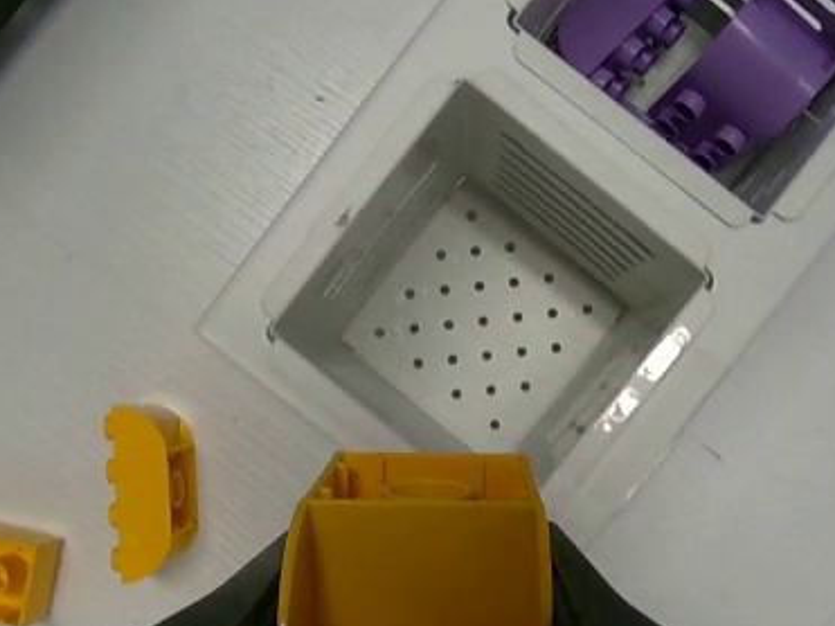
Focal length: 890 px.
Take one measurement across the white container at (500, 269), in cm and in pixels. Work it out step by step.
Physical span ≈ 10.4 cm
Edge pixels: (436, 12), (790, 284)
Apparent span = √((790 − 436)² + (284 − 12)²) = 446 px
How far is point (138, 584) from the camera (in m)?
0.344
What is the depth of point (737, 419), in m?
0.339
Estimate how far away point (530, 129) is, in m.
0.203
